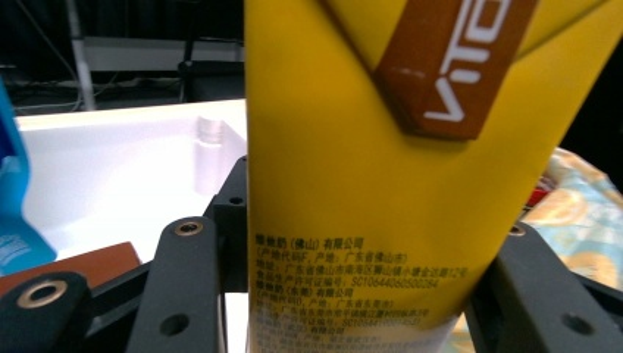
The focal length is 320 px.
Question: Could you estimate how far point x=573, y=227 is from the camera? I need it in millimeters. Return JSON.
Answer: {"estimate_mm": 205}

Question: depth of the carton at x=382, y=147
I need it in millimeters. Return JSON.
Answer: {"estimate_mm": 45}

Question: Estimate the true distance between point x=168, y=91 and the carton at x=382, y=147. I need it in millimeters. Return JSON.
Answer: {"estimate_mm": 2146}

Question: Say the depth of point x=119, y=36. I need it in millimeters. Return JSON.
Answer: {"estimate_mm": 1632}

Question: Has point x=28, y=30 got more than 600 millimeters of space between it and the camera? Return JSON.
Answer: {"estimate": true}

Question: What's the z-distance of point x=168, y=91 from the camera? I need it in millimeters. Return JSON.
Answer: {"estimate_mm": 1933}

